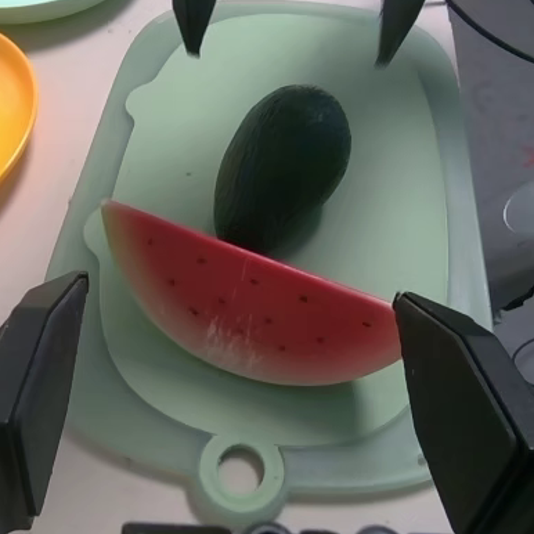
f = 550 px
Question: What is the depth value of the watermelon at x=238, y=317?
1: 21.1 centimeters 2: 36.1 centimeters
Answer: 1

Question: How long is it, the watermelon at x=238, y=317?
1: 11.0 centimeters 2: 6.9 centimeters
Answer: 1

